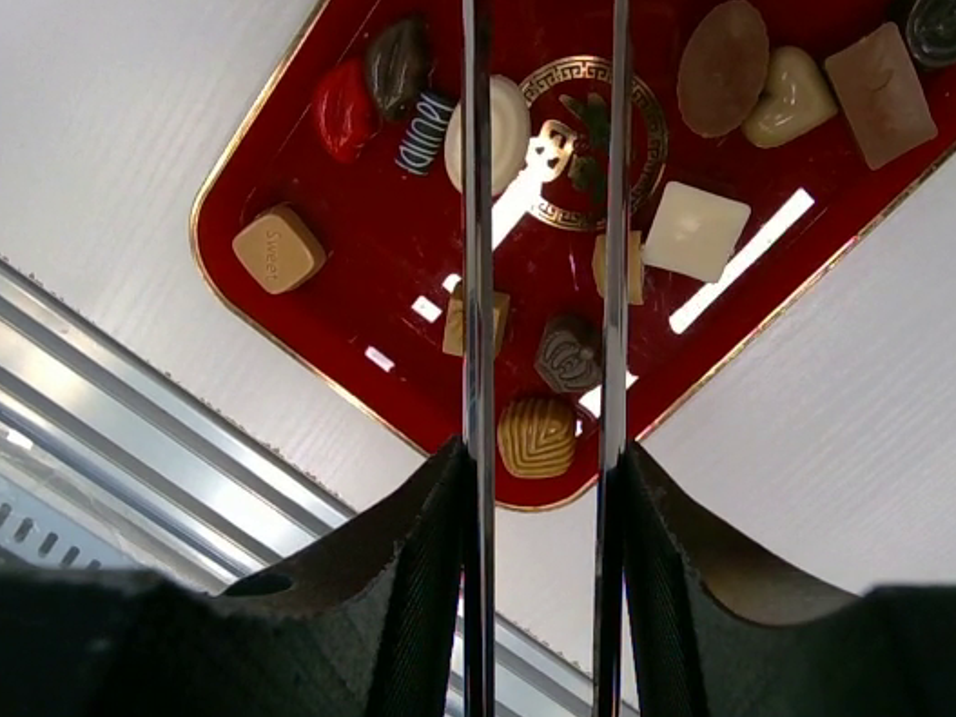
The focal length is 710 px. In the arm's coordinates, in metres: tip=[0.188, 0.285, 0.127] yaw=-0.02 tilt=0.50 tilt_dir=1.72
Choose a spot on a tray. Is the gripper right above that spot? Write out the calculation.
Tray: pixel (320, 176)
Spot straight below the gripper: (575, 299)
Error right in the image ≈ -0.088 m
Error up in the image ≈ 0.041 m
Image right, in the arm's axes = (cos(yaw), sin(yaw)) = (cos(-0.02), sin(-0.02)) = (1.000, -0.020)
Image up, in the arm's axes = (-sin(yaw), cos(yaw)) = (0.020, 1.000)
Move = error right · image right + error up · image up = -0.088 · (1.000, -0.020) + 0.041 · (0.020, 1.000) = (-0.087, 0.043) m
Target = tip + move = (0.188, 0.285) + (-0.087, 0.043) = (0.101, 0.328) m
Length of the move = √((-0.087)² + 0.043²) = 0.097 m
Lined up (within 0.02 m)? 0.097 ≥ 0.02, so no
